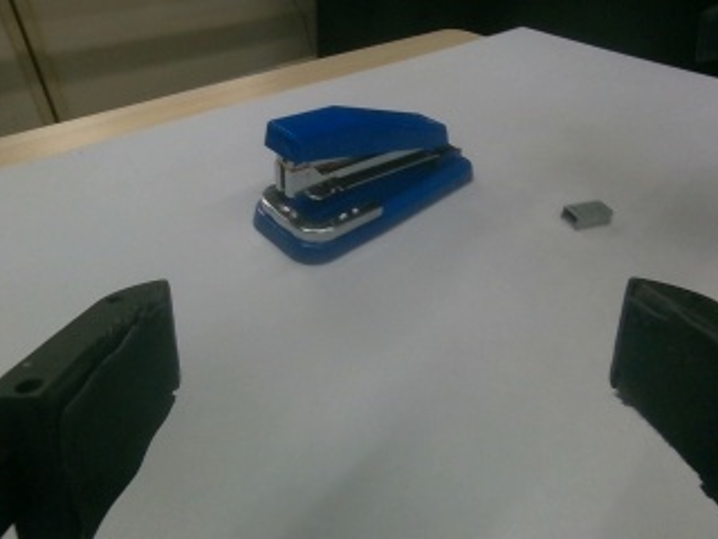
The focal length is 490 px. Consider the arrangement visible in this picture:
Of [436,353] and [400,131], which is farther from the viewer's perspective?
[400,131]

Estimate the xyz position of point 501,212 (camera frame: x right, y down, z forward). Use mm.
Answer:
(80, -32, 278)

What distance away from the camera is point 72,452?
0.200 feet

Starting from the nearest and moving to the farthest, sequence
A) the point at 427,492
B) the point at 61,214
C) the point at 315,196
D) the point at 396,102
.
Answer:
the point at 427,492 → the point at 315,196 → the point at 61,214 → the point at 396,102

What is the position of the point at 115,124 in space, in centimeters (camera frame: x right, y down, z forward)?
(-20.0, -11.9, 39.2)

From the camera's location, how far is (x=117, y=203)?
0.269 meters

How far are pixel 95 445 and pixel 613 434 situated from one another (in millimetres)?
171

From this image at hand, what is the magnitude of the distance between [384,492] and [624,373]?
95mm

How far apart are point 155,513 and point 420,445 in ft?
0.286

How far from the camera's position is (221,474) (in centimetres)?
15.6

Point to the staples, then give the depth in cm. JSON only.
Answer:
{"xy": [586, 212], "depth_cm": 27.4}

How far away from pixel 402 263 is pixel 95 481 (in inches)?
7.34

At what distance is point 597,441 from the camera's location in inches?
6.80

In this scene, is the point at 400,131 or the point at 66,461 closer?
the point at 66,461

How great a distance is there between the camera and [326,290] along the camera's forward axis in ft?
0.732

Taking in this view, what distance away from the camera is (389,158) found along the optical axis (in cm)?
26.5

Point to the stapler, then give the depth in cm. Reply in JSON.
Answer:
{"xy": [362, 178], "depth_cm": 25.2}

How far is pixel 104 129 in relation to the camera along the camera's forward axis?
387 millimetres

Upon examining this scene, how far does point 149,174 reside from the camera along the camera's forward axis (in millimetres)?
294
